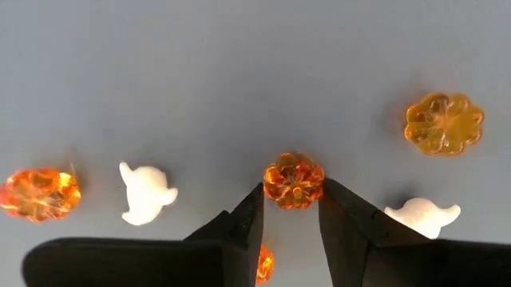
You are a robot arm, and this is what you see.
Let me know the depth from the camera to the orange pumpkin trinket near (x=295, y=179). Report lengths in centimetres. Roughly 9.6 centimetres.
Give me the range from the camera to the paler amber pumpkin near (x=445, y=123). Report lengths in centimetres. About 9.0 centimetres.
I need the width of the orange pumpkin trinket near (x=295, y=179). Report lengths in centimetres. Looks like 2.3 centimetres.
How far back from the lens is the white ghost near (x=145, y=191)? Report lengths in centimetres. Looks like 10.0 centimetres.
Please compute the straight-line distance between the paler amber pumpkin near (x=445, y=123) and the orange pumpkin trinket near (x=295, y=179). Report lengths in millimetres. Estimated: 56 millimetres.
